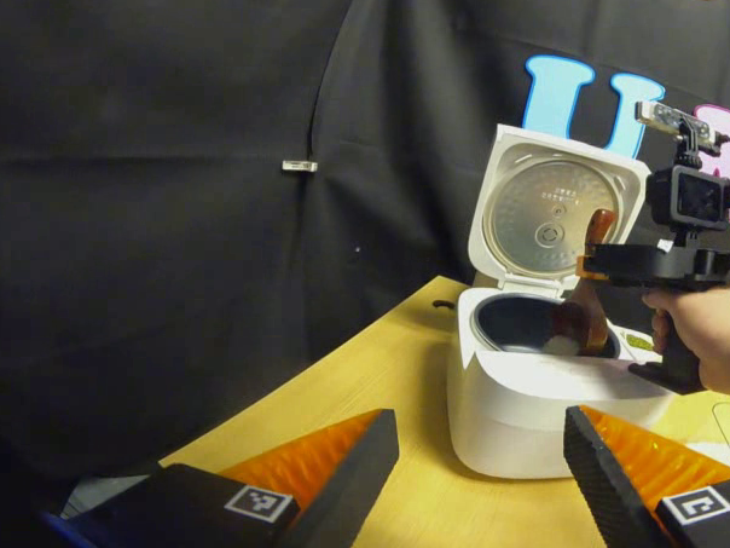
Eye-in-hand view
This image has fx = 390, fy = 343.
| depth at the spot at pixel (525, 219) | 51.1 cm |
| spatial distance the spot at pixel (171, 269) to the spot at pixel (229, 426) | 44.5 cm |
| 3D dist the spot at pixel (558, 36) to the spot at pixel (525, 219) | 57.2 cm |
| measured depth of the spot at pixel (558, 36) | 64.0 cm |
